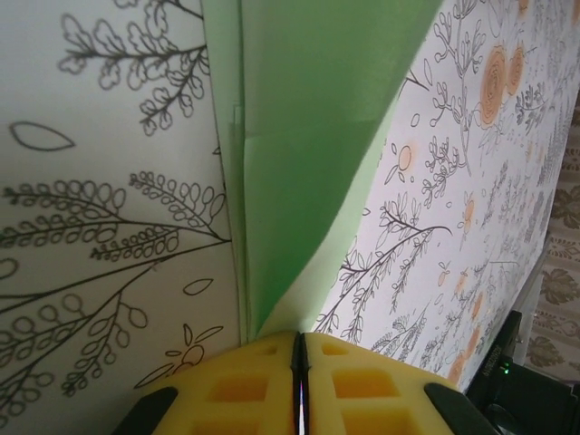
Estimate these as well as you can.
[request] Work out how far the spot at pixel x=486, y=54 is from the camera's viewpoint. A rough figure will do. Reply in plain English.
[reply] 16 cm.
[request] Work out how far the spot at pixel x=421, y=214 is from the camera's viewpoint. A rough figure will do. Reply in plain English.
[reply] 15 cm.
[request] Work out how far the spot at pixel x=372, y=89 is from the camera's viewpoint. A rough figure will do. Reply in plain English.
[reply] 6 cm.
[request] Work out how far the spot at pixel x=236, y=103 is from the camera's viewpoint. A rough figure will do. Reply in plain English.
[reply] 7 cm.
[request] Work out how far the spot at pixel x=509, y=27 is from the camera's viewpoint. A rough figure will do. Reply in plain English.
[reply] 18 cm.
